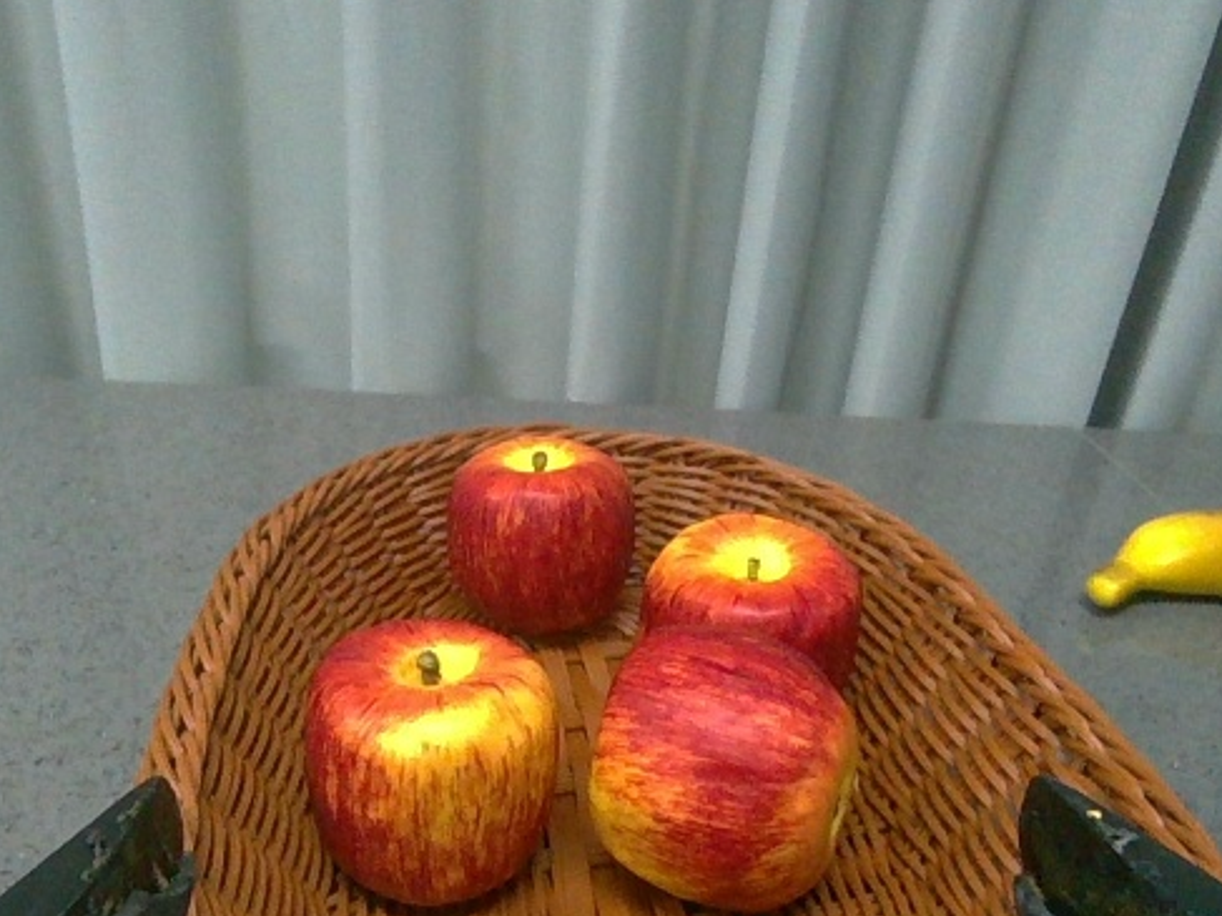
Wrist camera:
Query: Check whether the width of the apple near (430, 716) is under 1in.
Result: Nope.
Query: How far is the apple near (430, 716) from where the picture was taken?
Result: It's about 9.4in away.
